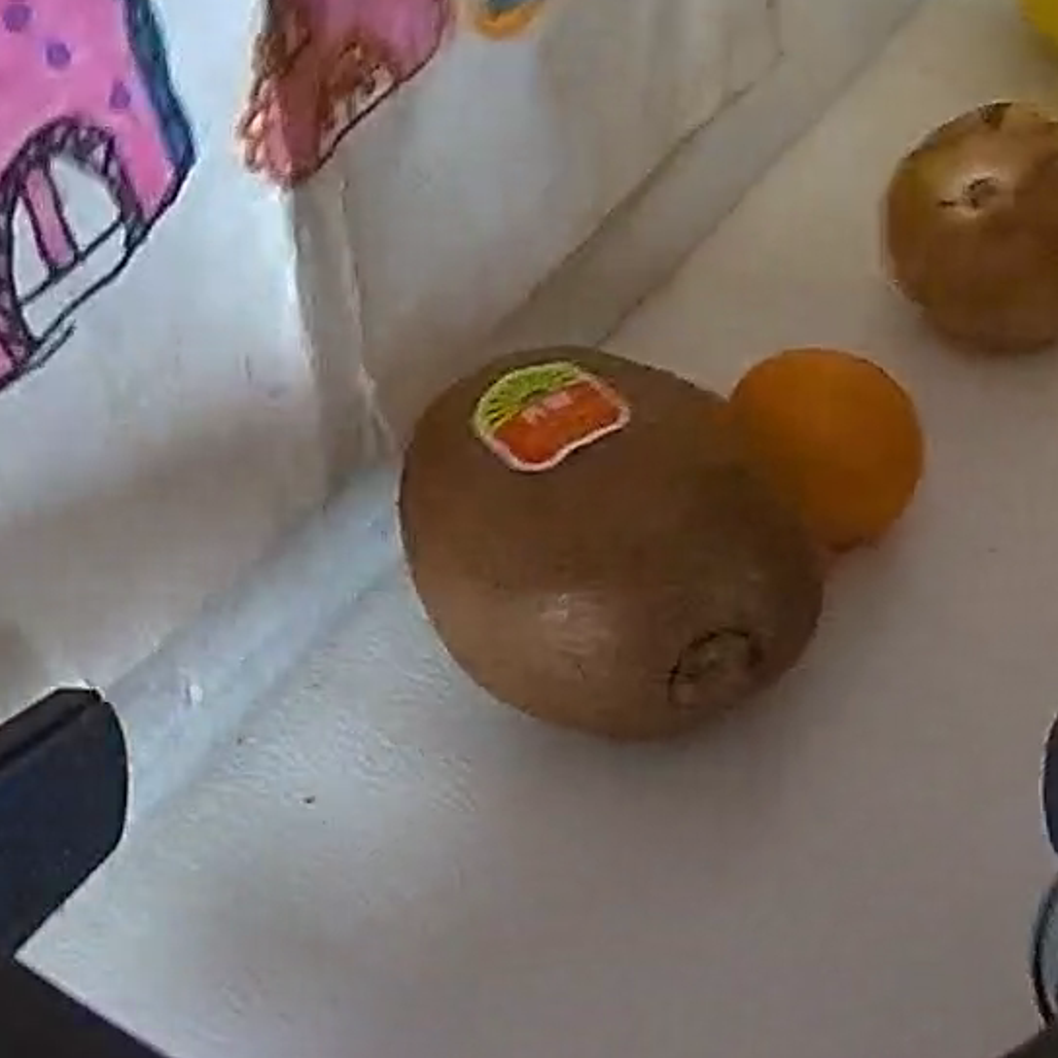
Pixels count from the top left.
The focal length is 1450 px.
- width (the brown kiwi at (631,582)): 49 mm
